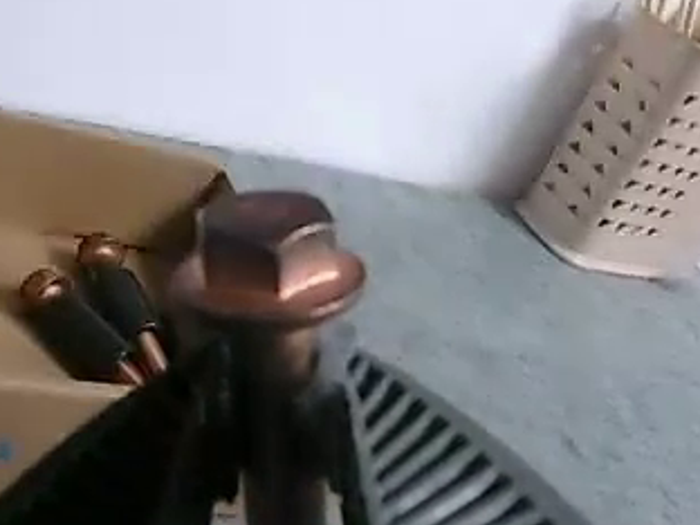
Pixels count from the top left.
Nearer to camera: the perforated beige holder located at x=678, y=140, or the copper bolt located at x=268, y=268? Closer: the copper bolt
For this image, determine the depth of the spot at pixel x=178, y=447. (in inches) Roughly 4.2 inches.
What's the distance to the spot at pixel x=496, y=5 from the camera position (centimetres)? Close to 62.3 centimetres.
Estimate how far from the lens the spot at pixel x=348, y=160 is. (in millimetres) Its depth is about 642 millimetres.
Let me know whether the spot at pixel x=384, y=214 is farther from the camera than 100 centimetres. nope
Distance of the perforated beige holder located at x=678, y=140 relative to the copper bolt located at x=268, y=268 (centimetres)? They're about 61.2 centimetres apart.
